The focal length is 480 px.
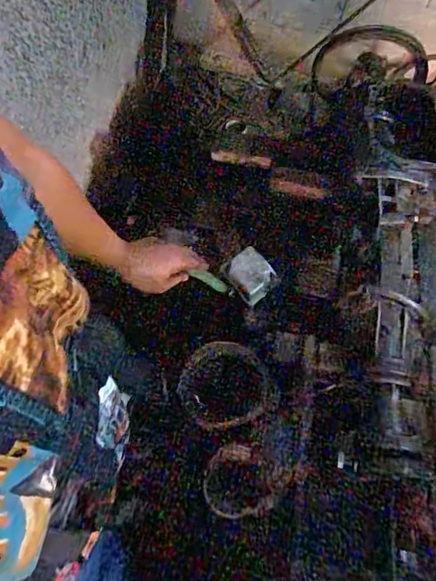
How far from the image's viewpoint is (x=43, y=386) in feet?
1.174

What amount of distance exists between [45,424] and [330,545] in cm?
45.5

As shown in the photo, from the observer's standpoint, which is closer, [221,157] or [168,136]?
[221,157]

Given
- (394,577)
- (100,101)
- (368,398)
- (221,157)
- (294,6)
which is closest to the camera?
(394,577)

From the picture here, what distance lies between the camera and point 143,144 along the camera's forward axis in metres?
1.286

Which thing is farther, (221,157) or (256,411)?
(221,157)

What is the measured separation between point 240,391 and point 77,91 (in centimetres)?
81.8

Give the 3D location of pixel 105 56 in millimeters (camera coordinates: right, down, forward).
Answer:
(-301, -621, 1167)

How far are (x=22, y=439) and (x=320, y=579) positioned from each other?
0.473 m

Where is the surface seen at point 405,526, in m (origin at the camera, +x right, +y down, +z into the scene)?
(0.225, 0.266, 0.658)

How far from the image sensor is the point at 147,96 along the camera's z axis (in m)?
1.263

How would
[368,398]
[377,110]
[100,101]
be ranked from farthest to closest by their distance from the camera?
[100,101], [377,110], [368,398]

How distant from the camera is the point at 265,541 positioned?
69.0 cm

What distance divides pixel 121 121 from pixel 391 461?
103.0cm

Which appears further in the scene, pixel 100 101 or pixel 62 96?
pixel 100 101

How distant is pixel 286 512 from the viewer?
698 millimetres

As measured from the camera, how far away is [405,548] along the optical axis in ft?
2.133

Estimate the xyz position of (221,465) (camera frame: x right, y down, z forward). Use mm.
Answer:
(5, 221, 731)

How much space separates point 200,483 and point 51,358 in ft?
1.375

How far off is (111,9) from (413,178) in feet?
2.902

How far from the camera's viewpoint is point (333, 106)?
87.4 cm

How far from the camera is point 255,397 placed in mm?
750

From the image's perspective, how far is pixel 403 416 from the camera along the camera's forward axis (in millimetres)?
690
